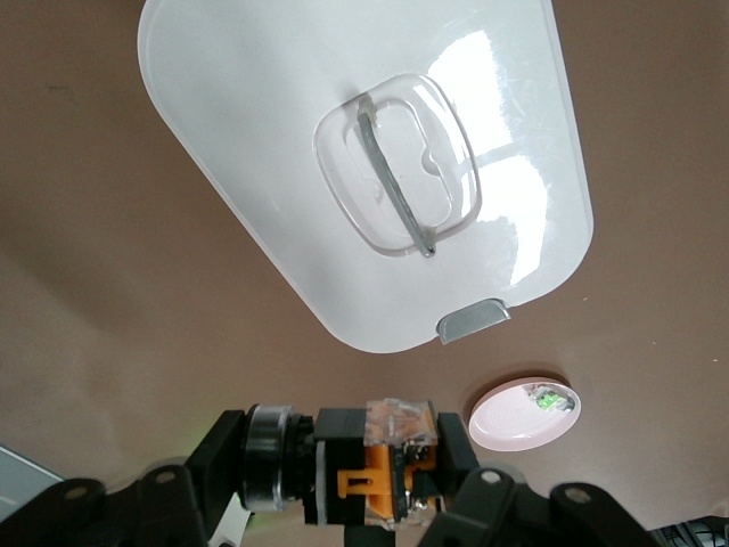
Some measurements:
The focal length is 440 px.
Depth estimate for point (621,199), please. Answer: 50.7 cm from the camera.
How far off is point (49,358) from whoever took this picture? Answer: Looks like 59.0 cm.
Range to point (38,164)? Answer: Point (38,164) sits about 43.4 cm away.
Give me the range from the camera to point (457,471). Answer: Its depth is about 12.0 cm.
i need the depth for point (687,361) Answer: The camera is 69.4 cm from point (687,361).
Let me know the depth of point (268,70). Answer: Looks like 25.9 cm.
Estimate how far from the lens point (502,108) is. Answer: 28.2 cm or so.
